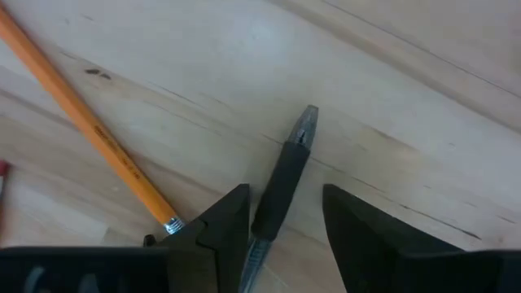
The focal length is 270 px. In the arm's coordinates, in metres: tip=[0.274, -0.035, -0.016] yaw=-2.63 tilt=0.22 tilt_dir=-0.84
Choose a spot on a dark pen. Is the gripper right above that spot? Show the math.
Dark pen: pixel (280, 183)
Spot straight below the gripper: (287, 193)
Error right in the picture ≈ -0.003 m
Error up in the picture ≈ 0.006 m
Picture right, in the arm's axes = (cos(yaw), sin(yaw)) = (cos(-2.63), sin(-2.63)) = (-0.872, -0.490)
Picture up, in the arm's axes = (-sin(yaw), cos(yaw)) = (0.490, -0.872)
Move = error right × picture right + error up × picture up = -0.003 × (-0.872, -0.490) + 0.006 × (0.490, -0.872) = (0.006, -0.004) m
New position = tip + move = (0.274, -0.035) + (0.006, -0.004) = (0.280, -0.039) m
Length of the move = √(0.006² + (-0.004)²) = 0.007 m
Lined up (within 0.02 m)? 0.007 < 0.02, so yes
